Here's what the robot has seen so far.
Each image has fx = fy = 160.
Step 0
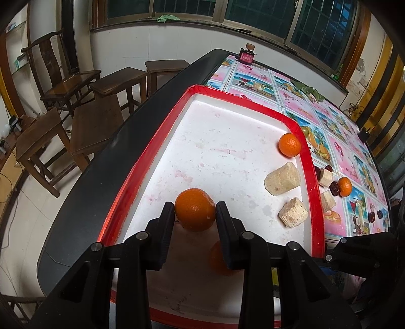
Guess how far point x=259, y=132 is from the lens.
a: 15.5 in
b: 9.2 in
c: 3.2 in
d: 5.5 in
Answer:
b
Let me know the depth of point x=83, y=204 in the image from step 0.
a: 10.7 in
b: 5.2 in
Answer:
b
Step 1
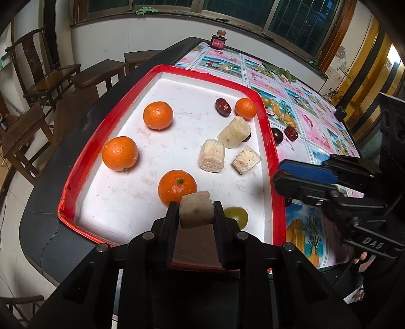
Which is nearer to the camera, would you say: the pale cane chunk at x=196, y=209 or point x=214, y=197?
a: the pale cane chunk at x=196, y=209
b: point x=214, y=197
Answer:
a
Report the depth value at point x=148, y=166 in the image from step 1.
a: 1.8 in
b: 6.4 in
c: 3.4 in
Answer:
b
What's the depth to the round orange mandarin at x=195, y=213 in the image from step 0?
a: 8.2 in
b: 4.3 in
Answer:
b
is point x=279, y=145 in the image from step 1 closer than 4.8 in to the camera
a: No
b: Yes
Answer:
a
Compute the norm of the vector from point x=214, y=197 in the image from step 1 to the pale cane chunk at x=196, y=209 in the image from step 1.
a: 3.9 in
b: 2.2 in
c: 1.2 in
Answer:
b
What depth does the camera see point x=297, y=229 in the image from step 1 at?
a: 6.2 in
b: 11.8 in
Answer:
a
